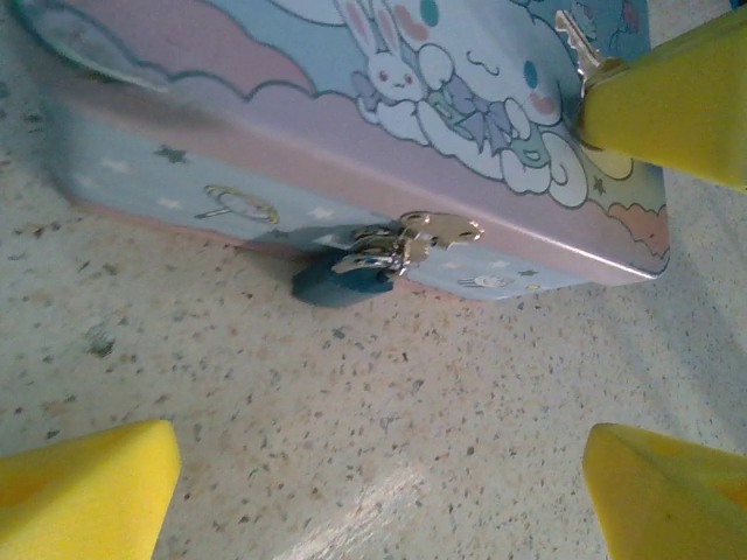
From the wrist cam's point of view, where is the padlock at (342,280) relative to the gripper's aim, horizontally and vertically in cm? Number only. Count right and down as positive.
(-1.1, -1.1)
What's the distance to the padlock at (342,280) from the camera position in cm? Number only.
13.4
